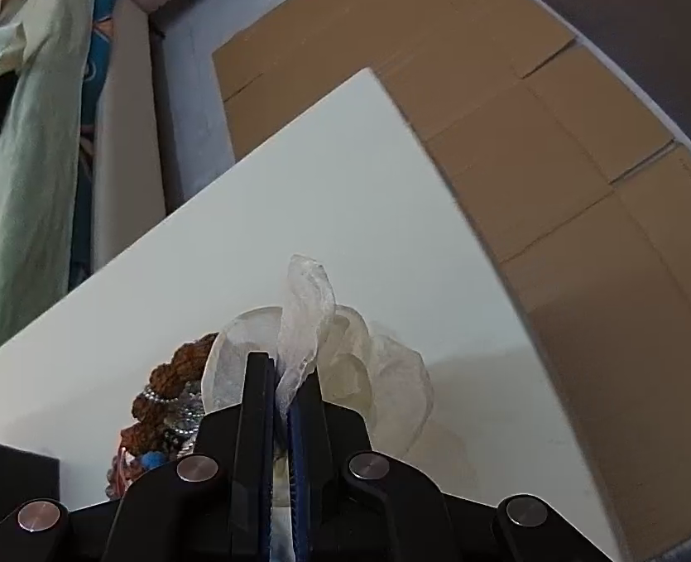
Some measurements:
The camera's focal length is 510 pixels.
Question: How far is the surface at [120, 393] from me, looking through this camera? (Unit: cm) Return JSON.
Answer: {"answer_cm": 28.5}

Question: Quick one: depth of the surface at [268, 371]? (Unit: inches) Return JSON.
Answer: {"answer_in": 4.5}

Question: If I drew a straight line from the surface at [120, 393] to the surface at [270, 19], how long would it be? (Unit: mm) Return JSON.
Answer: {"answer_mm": 1159}

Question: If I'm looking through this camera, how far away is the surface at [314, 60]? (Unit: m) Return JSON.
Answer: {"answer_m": 1.021}

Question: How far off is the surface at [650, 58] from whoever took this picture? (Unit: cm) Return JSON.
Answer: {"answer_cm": 55.2}

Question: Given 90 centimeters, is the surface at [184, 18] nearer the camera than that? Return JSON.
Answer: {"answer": false}

